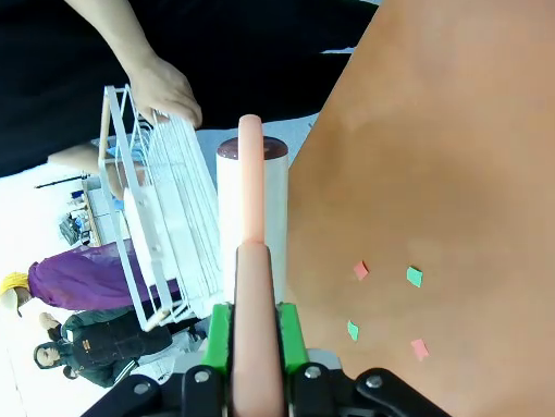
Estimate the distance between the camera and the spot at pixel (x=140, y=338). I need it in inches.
105.6
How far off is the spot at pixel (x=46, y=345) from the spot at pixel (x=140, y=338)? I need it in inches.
39.4
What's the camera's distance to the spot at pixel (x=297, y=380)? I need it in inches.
4.4
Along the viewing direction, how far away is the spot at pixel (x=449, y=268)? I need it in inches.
17.8
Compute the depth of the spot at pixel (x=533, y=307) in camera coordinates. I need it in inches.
14.0
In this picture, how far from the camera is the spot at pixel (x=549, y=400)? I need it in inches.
13.5
